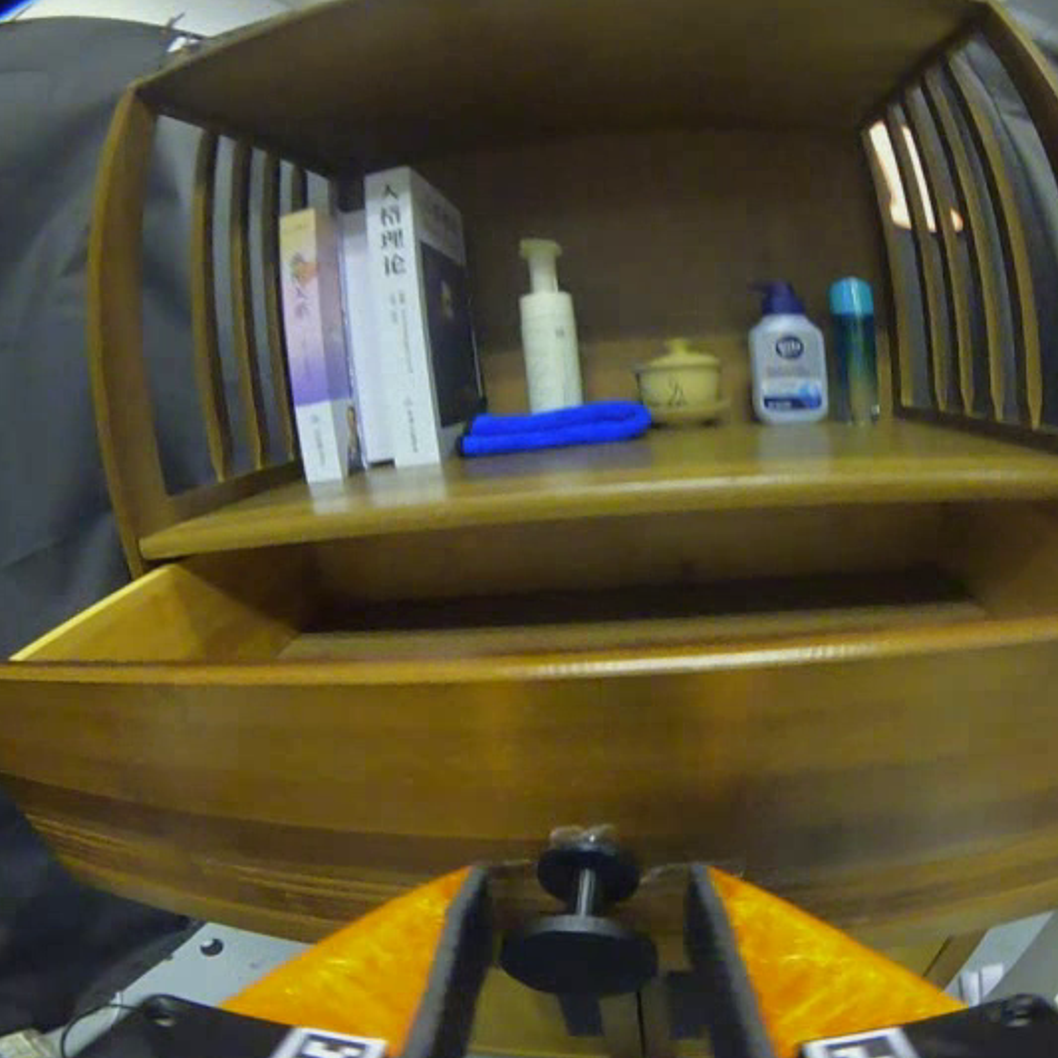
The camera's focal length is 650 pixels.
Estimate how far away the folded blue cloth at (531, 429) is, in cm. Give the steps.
Physical size ≈ 13.4 cm
Edges: (462, 437), (651, 417)
Size in pixels = √((651 − 462)² + (437 − 417)²) = 190 px
Depth = focal length × physical size ÷ size in pixels = 650 × 13.4 ÷ 190 = 45.8 cm
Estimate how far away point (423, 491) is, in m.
0.31
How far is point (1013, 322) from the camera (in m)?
0.31
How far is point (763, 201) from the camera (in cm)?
48.0
